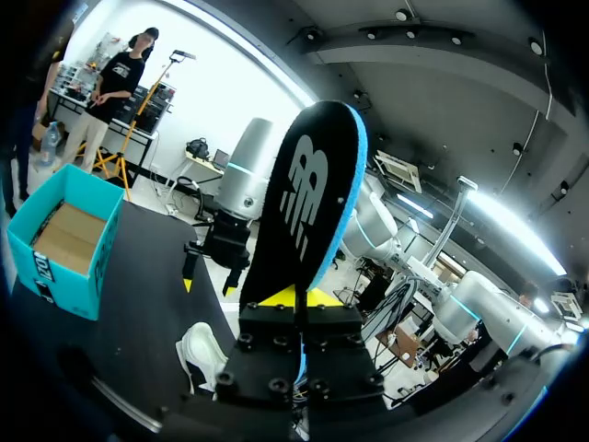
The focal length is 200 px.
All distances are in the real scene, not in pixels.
The segment joining the spot at pixel [445, 166] and the spot at pixel [202, 180] has a length of 5.14 m.
From where the picture was taken, the spot at pixel [372, 140] is about 4.83 m away.
From the viewpoint of this photo, the spot at pixel [445, 166] is 3.41 m away.
Along the camera's viewing axis, the spot at pixel [263, 107] is 3.01 m out.
The estimated depth of the spot at pixel [256, 74] from the camera is 2.59 m.
Judging by eye, the spot at pixel [135, 270] is 0.42 m from the camera.
The spot at pixel [434, 117] lies at roughly 2.45 m from the camera.
